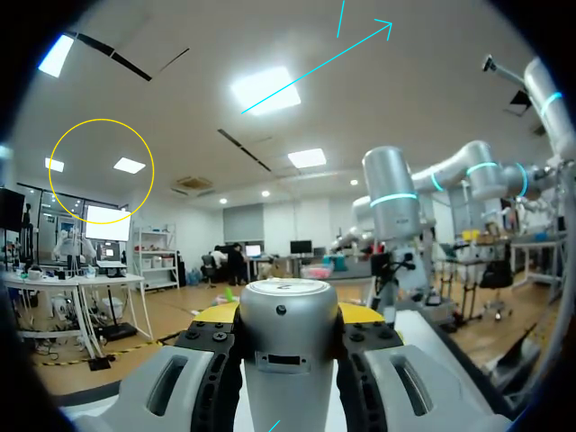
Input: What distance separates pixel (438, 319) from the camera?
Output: ~134 centimeters
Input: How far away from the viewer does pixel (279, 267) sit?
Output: ~380 centimeters
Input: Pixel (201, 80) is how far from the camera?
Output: ~136 centimeters
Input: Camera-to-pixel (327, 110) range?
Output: ~207 centimeters
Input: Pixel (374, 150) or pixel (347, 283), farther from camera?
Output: pixel (347, 283)
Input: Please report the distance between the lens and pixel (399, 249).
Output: ~30 centimeters
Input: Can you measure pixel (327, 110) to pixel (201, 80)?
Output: ~153 centimeters
